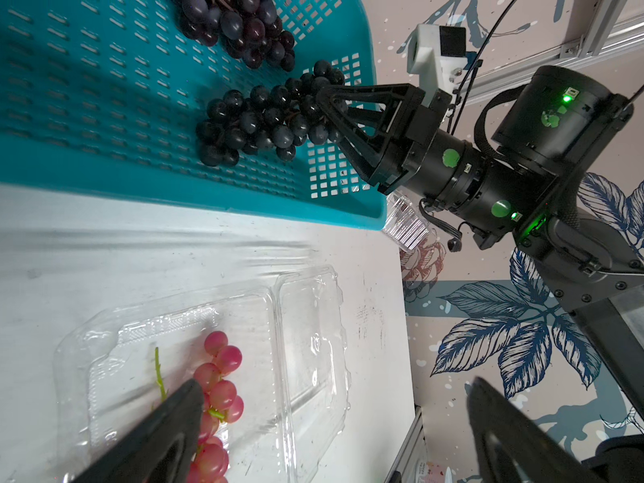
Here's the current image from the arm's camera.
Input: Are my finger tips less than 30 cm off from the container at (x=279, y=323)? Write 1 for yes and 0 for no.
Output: 1
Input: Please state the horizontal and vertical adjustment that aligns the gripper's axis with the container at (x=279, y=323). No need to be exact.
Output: left 6 cm, down 13 cm
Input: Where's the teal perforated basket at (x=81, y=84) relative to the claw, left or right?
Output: left
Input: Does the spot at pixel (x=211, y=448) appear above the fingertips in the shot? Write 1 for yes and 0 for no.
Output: 0
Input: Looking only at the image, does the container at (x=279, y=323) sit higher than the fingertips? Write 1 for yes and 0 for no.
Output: 1
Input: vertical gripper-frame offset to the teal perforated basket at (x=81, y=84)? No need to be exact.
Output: up 9 cm
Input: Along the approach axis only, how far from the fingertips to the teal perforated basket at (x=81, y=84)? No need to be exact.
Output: 13 cm
